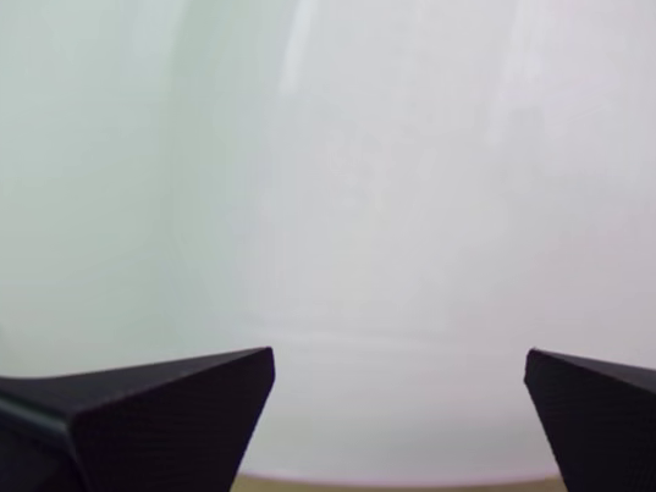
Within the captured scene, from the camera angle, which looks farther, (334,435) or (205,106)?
(334,435)

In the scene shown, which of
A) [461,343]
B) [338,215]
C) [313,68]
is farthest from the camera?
[461,343]

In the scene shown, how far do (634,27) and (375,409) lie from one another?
663 mm

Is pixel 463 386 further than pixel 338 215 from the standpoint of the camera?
Yes

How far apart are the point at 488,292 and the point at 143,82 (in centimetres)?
50.1

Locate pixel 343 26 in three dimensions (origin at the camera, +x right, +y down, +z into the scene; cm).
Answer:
(0.9, -24.0, 41.8)

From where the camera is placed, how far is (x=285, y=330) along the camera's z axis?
52.3cm

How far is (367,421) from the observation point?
572 millimetres

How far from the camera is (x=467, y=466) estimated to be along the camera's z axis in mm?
613

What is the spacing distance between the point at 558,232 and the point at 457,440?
1.173ft

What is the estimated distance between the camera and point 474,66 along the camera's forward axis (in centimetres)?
43.4

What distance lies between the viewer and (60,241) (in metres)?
0.476

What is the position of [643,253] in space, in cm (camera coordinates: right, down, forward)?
(47.9, 1.1, 51.8)

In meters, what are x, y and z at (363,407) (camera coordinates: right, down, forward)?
(0.045, 0.227, 0.565)

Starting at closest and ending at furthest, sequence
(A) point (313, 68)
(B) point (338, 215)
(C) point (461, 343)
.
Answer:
(A) point (313, 68)
(B) point (338, 215)
(C) point (461, 343)

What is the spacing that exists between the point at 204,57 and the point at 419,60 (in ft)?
0.785

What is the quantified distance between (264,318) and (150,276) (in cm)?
15.3

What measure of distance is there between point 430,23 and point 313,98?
157mm

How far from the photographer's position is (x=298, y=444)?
0.578 metres

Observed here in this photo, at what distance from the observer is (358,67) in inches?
17.06

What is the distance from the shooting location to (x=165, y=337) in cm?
51.9

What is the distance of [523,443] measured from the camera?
2.001 feet
